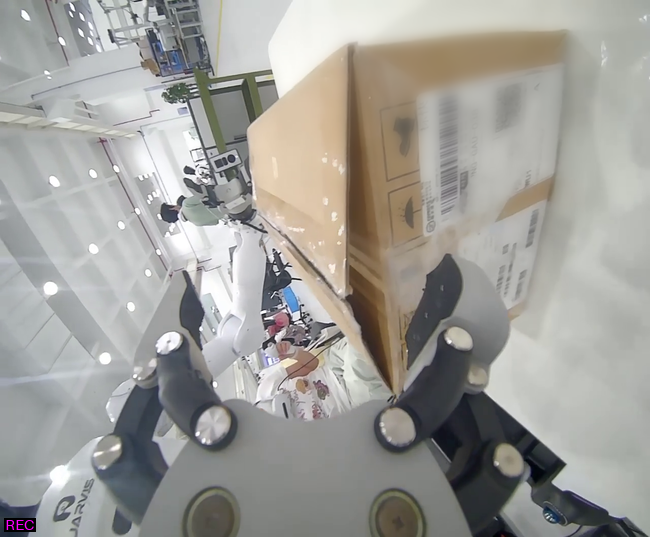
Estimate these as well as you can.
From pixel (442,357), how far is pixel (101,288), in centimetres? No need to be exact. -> roughly 649 cm
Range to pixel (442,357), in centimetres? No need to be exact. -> roughly 7 cm
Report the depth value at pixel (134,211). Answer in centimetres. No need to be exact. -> roughly 606 cm
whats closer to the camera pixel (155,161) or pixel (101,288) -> pixel (101,288)
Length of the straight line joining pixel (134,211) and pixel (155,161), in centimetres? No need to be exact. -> roughly 140 cm
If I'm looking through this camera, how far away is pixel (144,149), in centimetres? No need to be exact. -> roughly 578 cm
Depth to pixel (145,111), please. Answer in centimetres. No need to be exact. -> roughly 546 cm
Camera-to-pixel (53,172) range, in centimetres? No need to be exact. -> roughly 434 cm
